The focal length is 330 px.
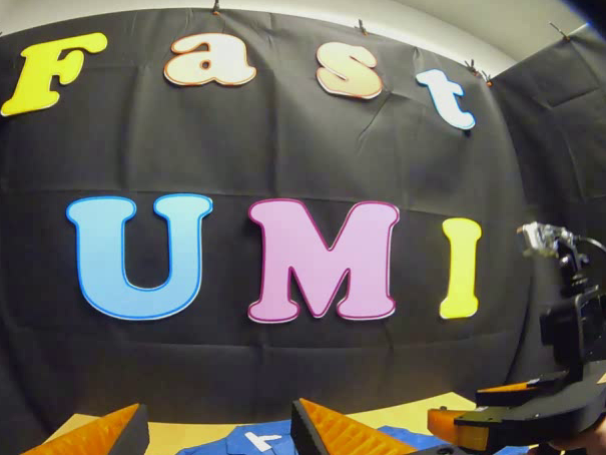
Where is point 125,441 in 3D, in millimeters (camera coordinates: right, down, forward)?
(-62, 91, 81)

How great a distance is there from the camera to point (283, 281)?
698 mm

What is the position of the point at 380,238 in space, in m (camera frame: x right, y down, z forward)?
(0.184, 0.024, 0.747)

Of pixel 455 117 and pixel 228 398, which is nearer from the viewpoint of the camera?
pixel 228 398

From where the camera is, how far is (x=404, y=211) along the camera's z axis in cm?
77.5

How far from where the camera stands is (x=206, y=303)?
0.660m

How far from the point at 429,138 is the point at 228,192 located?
0.573 m

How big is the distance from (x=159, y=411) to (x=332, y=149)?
84.6 cm

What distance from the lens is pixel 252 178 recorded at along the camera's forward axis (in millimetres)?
713

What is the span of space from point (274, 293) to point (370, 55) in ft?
2.684

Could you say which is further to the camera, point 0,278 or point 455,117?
point 455,117

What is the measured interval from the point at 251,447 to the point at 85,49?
49.00 inches

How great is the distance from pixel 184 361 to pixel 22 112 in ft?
2.924

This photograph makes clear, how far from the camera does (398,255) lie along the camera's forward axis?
761 mm

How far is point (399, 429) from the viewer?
589 millimetres

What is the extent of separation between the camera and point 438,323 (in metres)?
0.782

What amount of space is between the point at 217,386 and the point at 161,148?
65.5cm

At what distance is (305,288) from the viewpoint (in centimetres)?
70.2

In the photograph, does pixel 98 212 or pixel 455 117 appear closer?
pixel 98 212

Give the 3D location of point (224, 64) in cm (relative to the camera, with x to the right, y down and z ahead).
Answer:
(-16.9, -49.3, 72.8)

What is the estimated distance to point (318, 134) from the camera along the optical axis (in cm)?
74.7
